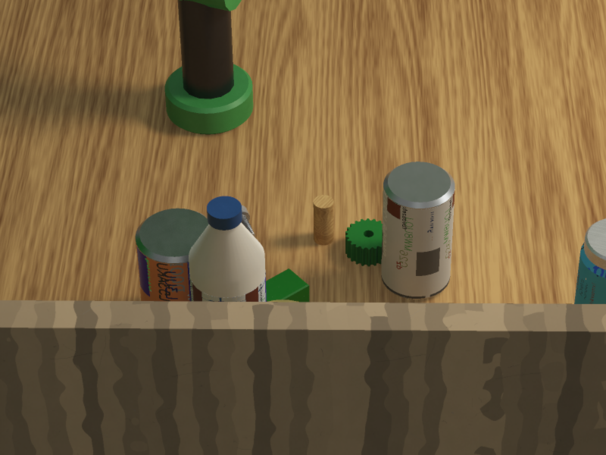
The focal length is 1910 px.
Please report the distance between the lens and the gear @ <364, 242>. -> 1.84 meters
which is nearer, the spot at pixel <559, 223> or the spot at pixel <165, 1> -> the spot at pixel <559, 223>
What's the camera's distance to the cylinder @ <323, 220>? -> 1.85 meters
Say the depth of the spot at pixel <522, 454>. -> 1.02 meters
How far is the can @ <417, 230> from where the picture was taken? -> 1.75 meters
